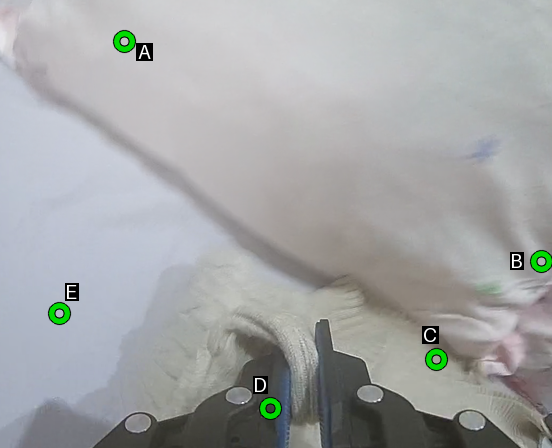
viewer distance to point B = 9.2 inches
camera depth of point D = 3.0 inches
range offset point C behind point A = 4.0 inches
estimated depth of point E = 4.4 inches
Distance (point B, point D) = 11.6 inches
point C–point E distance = 11.2 inches
